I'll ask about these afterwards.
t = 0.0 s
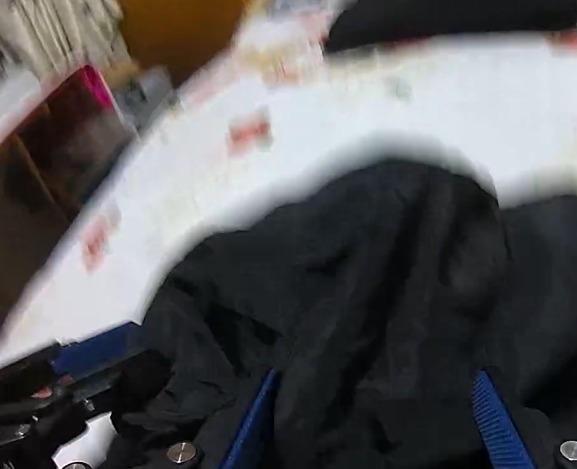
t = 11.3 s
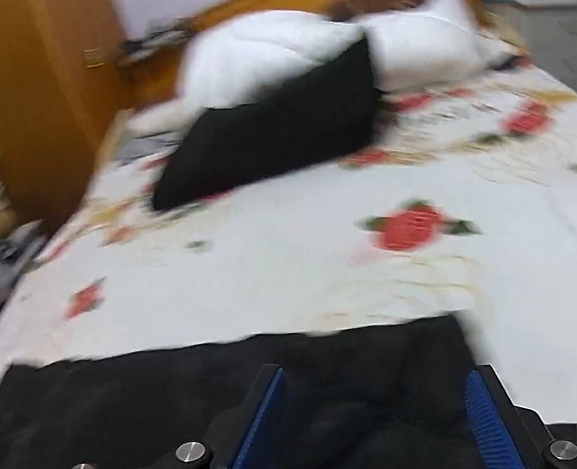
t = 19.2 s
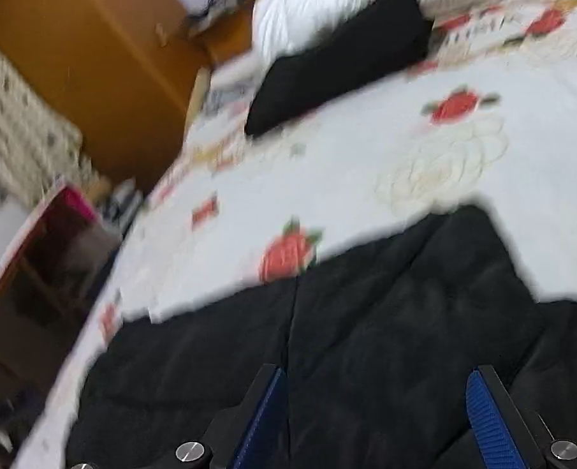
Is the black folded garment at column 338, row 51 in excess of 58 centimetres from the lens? yes
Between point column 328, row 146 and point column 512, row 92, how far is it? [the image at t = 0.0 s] 26.0 centimetres
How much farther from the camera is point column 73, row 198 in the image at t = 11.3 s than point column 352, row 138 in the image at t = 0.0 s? 95.6 centimetres
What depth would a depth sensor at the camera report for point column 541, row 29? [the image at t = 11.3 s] 91.2 centimetres
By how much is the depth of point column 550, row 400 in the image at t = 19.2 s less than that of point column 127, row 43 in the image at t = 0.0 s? 142.2 centimetres
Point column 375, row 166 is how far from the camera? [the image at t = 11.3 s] 62.4 centimetres
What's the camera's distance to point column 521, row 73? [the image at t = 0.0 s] 45.6 centimetres
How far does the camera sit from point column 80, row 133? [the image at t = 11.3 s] 132.1 centimetres
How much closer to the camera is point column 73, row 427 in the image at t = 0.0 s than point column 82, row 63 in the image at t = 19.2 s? 138.5 centimetres
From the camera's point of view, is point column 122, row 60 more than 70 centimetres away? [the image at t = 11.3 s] yes
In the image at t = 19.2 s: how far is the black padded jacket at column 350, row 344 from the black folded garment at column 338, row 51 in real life 80.8 centimetres
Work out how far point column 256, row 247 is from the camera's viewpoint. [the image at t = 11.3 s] 54.5 centimetres
